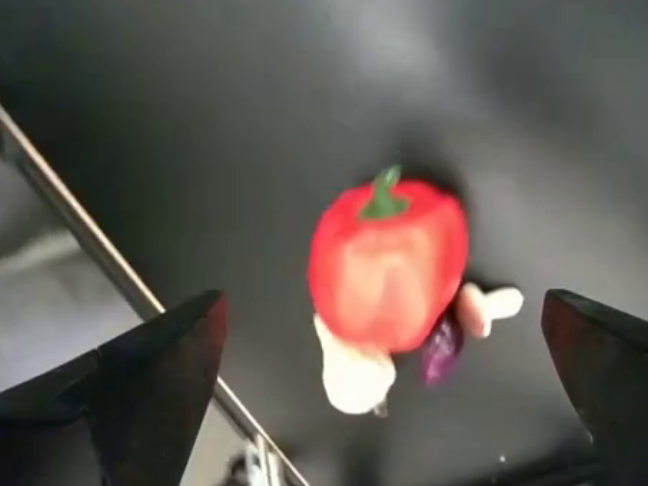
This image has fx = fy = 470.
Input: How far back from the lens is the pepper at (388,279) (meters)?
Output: 0.205 m
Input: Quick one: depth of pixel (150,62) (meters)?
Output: 0.282 m
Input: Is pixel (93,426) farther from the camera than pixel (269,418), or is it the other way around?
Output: pixel (269,418)
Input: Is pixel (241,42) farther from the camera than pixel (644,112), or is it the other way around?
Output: pixel (241,42)
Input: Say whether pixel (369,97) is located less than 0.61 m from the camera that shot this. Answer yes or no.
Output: yes
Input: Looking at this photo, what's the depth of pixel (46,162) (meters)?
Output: 0.337 m
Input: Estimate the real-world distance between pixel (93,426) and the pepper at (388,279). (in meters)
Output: 0.155 m
